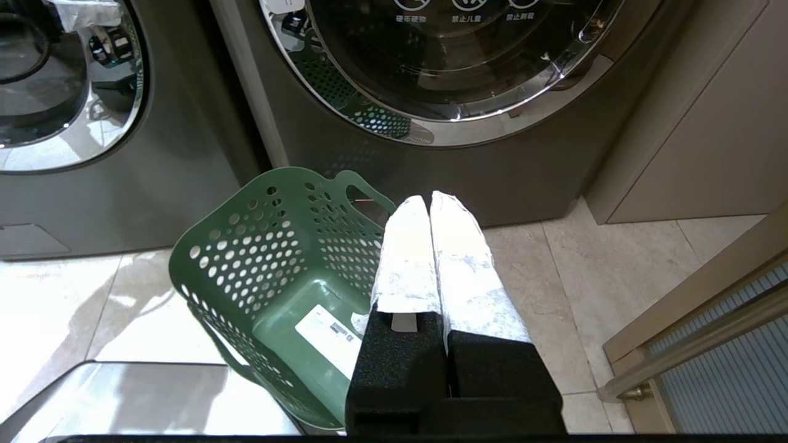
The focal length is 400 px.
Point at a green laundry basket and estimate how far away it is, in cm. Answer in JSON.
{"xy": [274, 260], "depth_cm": 75.3}
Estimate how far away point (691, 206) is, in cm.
87.5
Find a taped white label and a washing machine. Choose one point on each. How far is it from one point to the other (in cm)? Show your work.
Taped white label: pixel (321, 330), depth ≈ 79.1 cm
Washing machine: pixel (130, 139), depth ≈ 64.1 cm
Offset in the image plane ≈ 45.3 cm
Depth offset = 79.1 − 64.1 = 15.0 cm
Distance = √(offset in the image plane² + depth offset²) = √(45.3² + 15.0²) = 47.7 cm
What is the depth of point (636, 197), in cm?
83.3
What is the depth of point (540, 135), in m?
0.686
